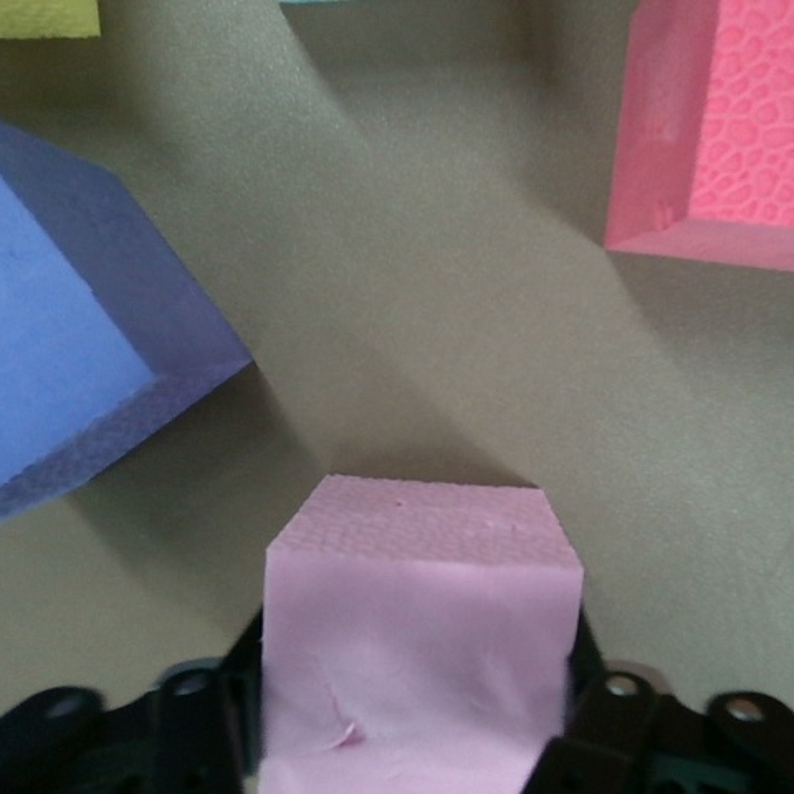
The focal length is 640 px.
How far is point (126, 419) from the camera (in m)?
0.130
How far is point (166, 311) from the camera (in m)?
0.137
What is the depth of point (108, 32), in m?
0.161
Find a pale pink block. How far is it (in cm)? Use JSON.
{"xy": [422, 599], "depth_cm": 12.3}
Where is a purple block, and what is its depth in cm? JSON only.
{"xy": [78, 338], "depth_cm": 11.2}
